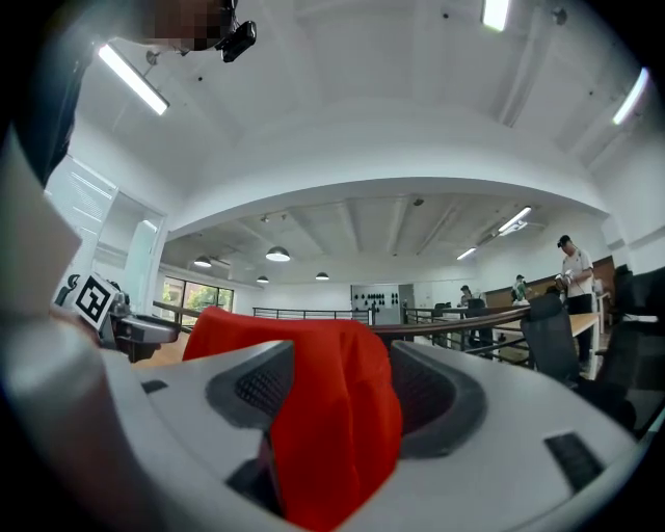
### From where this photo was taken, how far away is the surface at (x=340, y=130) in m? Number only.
1.65

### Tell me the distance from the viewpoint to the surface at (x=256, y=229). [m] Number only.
4.90

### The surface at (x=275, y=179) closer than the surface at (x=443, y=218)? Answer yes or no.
Yes.

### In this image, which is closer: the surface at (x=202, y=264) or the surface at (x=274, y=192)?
surface at (x=274, y=192)

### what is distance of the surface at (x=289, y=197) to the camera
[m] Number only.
1.51

